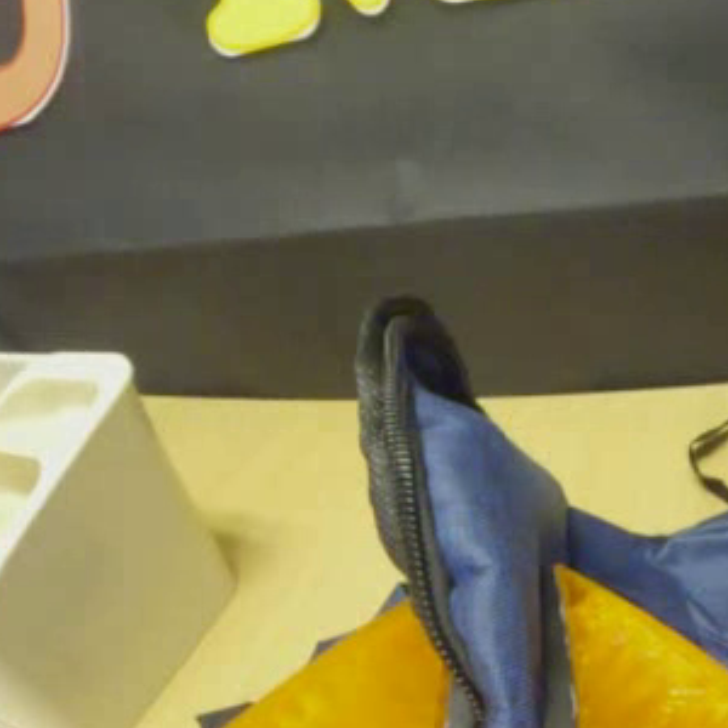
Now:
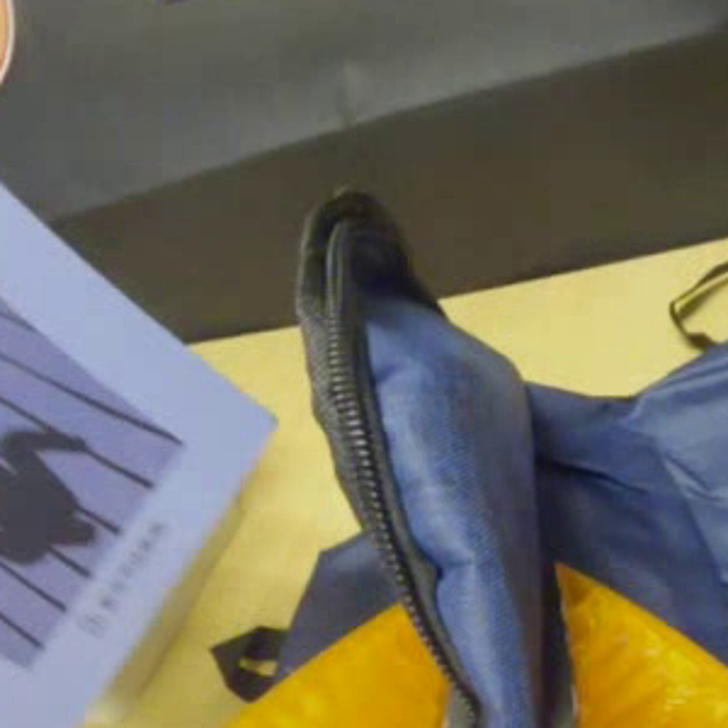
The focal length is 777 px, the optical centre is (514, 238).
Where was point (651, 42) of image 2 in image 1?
[713, 185]
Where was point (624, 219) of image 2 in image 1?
[659, 353]
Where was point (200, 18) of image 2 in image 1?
[261, 82]
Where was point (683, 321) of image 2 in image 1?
[699, 461]
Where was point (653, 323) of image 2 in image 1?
[672, 460]
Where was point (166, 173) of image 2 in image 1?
[199, 232]
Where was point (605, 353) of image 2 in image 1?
[614, 484]
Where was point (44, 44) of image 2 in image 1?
[96, 77]
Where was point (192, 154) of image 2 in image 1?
[230, 218]
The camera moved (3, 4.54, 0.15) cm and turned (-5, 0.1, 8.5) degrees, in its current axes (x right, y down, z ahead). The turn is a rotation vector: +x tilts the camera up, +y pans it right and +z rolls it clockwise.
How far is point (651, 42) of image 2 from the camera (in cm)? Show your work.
Same point in image 1: (713, 185)
Lens distortion: too large to triangulate
Depth ~ 50.1 cm
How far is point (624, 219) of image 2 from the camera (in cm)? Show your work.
Same point in image 1: (659, 353)
Lens distortion: too large to triangulate
Depth ~ 58.7 cm
